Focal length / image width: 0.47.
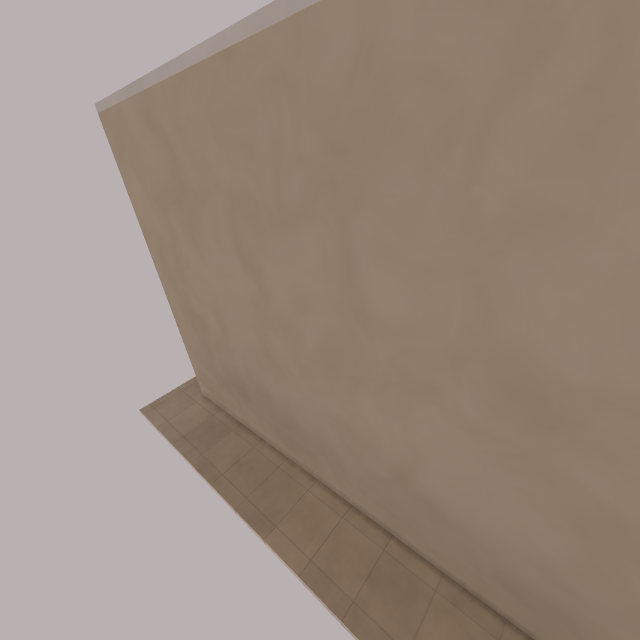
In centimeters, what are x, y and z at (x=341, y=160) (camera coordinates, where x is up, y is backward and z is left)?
(52.2, -103.3, -7.0)

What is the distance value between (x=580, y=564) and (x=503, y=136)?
4.617 feet

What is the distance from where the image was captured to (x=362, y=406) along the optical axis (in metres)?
1.526

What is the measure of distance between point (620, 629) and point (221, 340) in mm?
2330

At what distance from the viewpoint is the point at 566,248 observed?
0.743 metres

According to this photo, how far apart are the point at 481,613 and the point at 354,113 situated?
2220mm

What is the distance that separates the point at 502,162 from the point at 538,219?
16.1 centimetres

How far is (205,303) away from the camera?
2208mm

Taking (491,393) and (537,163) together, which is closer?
(537,163)

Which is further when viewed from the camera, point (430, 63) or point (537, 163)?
point (430, 63)

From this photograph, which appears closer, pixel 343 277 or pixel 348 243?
pixel 348 243

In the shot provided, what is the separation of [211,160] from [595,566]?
2.172 meters

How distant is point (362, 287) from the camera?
1205 millimetres

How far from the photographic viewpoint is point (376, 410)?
146.8 centimetres

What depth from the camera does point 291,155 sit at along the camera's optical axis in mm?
1159

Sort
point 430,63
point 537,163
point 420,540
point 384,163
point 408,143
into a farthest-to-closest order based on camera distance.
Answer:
point 420,540 > point 384,163 > point 408,143 > point 430,63 > point 537,163

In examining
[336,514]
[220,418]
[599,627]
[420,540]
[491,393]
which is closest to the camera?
[491,393]

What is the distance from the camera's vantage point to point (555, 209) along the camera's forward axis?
0.726 metres

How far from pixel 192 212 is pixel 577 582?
236.5 cm

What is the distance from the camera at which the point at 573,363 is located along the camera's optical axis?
0.838 meters

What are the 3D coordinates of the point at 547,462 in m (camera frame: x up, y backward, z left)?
(-0.457, -1.010, -0.729)

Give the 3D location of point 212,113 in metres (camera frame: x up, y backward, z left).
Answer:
(0.877, -1.339, 0.457)

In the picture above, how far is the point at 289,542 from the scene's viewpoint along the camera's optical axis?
189.2 centimetres
